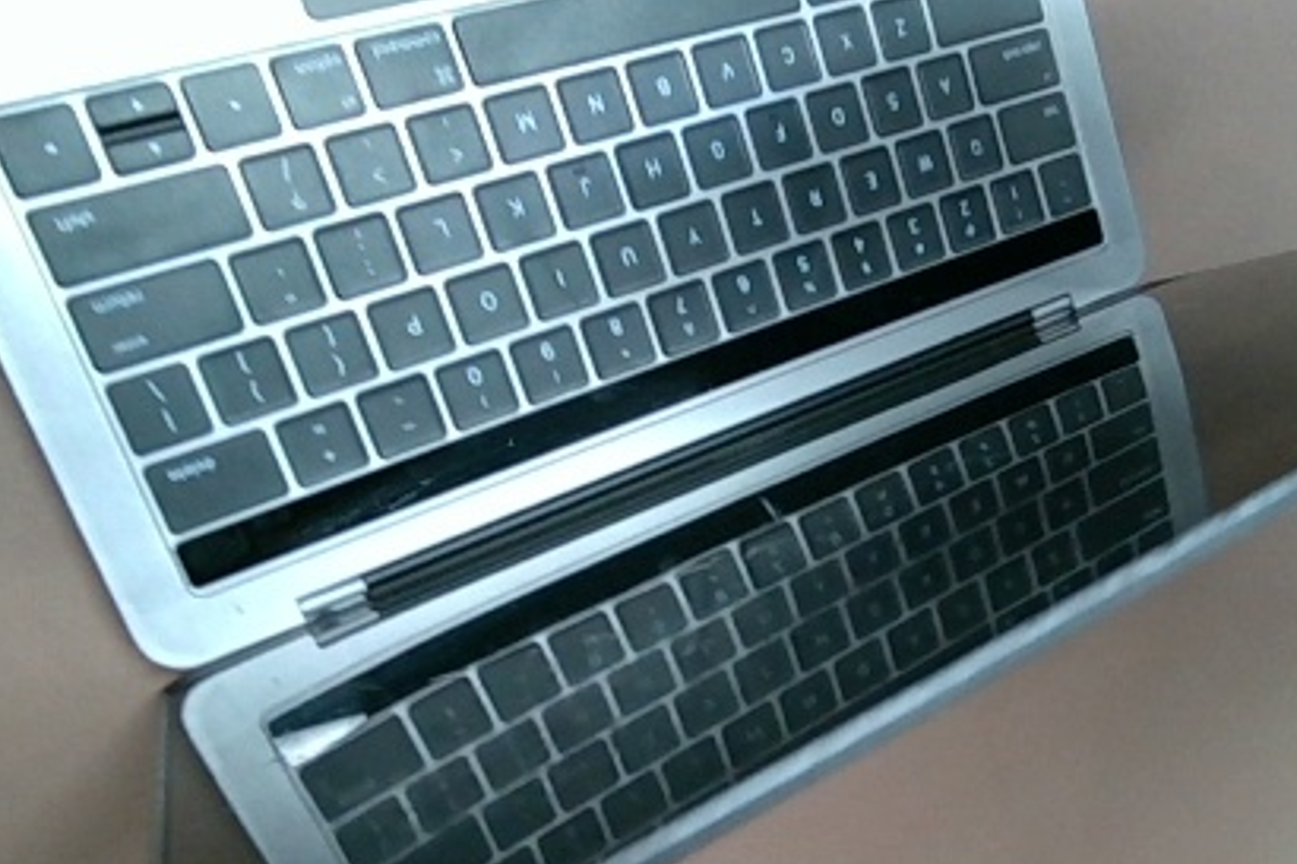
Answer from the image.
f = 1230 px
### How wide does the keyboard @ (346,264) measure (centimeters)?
Around 10.2 cm, I'd say.

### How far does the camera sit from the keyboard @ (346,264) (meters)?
It's about 0.277 m away.

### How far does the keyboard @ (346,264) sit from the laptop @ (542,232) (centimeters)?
I get 4.7 cm.

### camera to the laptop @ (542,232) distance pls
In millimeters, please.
About 296 mm from the camera.

